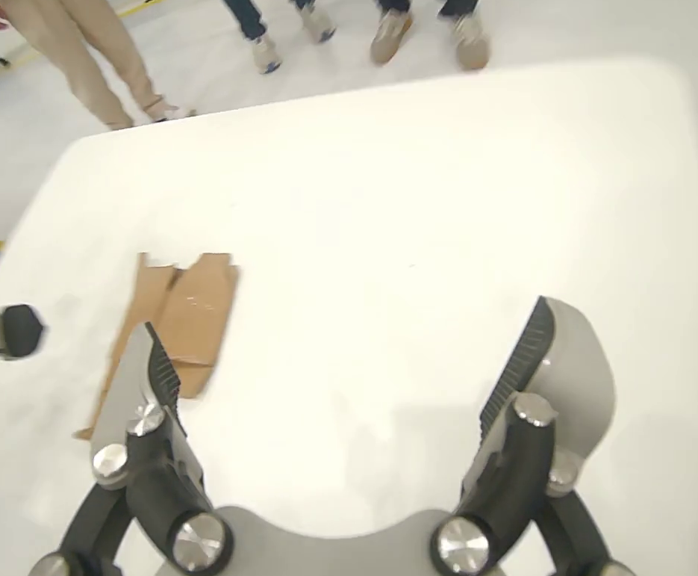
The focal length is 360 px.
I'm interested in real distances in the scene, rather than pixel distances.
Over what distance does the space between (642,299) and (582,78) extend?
0.250 metres

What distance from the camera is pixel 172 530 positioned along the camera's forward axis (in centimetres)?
5.8

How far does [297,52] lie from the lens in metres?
1.728

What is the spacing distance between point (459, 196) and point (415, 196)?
4.3cm

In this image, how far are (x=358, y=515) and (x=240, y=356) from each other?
0.181 metres

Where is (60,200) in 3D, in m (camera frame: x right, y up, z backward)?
(-0.537, 0.168, -0.617)

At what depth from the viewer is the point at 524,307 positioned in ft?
0.974

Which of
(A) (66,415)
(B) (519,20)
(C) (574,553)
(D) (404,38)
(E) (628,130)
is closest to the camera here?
(C) (574,553)

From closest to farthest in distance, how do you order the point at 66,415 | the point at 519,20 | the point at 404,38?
the point at 66,415 → the point at 519,20 → the point at 404,38

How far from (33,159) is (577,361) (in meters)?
3.190

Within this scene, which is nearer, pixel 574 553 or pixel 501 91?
pixel 574 553

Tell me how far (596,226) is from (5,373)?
74.1 centimetres

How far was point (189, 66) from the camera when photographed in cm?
203.1

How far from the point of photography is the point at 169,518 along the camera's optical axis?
6.1cm

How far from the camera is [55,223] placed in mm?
585

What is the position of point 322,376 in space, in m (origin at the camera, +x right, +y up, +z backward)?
(-0.021, -0.078, -0.322)

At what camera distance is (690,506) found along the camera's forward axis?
0.700ft

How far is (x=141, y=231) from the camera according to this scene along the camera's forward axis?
496 millimetres

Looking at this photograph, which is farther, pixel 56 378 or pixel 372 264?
pixel 56 378

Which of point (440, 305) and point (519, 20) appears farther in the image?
point (519, 20)

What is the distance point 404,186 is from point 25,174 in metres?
2.912

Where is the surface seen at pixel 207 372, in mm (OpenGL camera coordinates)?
(-141, -85, -356)

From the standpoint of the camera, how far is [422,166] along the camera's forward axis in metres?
0.390
